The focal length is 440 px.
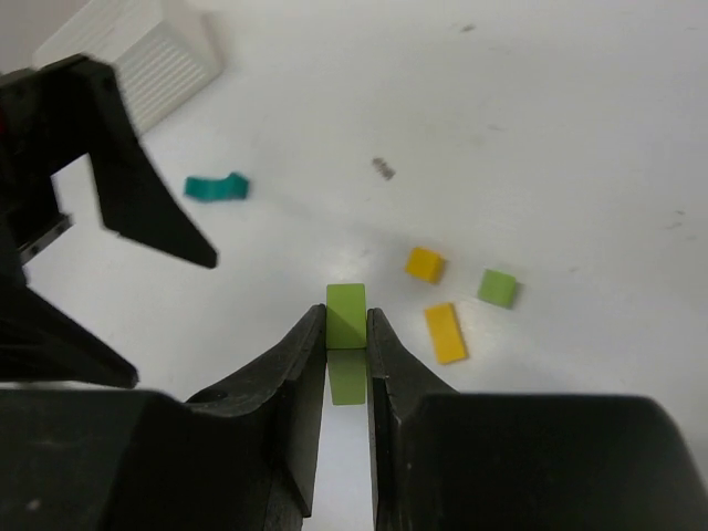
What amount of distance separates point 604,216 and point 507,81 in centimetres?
15.9

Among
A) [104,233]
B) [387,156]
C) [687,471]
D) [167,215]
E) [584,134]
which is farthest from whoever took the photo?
[104,233]

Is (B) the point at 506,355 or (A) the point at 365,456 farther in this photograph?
(A) the point at 365,456

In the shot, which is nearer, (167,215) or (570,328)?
(167,215)

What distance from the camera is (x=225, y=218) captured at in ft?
1.687

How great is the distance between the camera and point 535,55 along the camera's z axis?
0.407m

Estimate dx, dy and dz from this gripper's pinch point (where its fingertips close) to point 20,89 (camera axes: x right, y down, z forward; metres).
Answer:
(-0.146, -0.096, 0.041)

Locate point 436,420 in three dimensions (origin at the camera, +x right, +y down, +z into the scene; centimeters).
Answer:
(0.6, 1.2, 3.3)

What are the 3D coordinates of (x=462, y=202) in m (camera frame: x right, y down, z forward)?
(0.093, -0.055, 0.406)

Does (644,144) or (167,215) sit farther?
(644,144)

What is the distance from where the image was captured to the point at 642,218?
346 mm

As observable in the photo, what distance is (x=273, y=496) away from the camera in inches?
2.70

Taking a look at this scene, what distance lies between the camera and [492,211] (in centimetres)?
39.4

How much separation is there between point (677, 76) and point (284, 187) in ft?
1.249

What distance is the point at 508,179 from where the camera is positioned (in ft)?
1.292

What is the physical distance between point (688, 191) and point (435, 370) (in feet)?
0.815

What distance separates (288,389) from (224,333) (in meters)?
0.428

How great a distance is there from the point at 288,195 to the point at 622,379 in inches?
14.27

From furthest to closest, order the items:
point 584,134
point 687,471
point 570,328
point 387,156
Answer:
point 387,156
point 584,134
point 570,328
point 687,471

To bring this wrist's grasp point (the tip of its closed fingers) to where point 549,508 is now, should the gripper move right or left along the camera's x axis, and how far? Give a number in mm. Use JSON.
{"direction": "right", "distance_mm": 18}

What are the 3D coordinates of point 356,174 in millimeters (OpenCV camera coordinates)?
(-7, -92, 457)

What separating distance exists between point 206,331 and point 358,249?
0.203 m

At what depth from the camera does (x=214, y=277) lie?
503 millimetres

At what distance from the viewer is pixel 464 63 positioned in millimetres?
435

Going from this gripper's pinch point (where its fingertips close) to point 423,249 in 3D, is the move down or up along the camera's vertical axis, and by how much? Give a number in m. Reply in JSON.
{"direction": "up", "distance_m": 0.030}

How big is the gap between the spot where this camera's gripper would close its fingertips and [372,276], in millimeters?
278

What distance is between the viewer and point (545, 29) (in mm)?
409
